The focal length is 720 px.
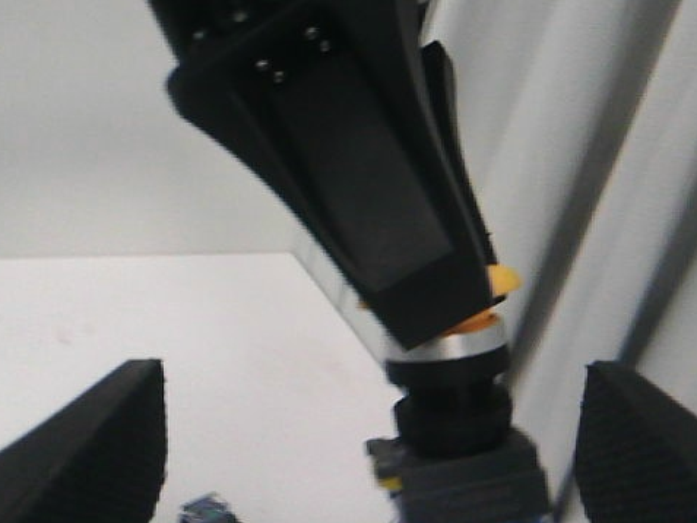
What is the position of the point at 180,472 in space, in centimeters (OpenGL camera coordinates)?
(-14.8, -18.6, -65.0)

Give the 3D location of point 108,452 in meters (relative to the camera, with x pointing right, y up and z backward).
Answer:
(-0.030, -0.024, -0.092)

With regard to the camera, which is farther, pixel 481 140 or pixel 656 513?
pixel 481 140

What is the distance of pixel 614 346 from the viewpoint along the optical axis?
1.833 ft

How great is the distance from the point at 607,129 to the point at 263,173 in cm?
50.0

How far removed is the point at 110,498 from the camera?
0.094m

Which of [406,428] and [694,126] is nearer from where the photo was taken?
[406,428]

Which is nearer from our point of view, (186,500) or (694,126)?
(694,126)

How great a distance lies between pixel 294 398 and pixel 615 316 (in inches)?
14.10

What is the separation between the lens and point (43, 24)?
0.727 metres

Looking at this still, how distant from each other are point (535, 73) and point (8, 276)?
608 millimetres

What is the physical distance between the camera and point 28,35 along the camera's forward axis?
0.728m

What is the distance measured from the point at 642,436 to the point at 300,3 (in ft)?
0.316

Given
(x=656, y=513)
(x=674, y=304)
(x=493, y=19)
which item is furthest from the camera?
(x=493, y=19)

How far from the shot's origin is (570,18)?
0.567 metres

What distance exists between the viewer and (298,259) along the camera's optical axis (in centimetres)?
101.5

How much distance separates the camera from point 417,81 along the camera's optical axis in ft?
0.474

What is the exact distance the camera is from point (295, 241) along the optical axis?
101.7 centimetres

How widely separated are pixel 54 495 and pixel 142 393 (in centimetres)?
2.5

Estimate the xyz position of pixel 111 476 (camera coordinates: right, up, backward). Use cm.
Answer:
(-3.0, -2.7, -9.4)

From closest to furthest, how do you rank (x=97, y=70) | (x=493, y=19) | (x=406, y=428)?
(x=406, y=428) → (x=493, y=19) → (x=97, y=70)

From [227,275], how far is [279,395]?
22.7 cm

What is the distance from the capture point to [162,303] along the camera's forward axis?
0.856m
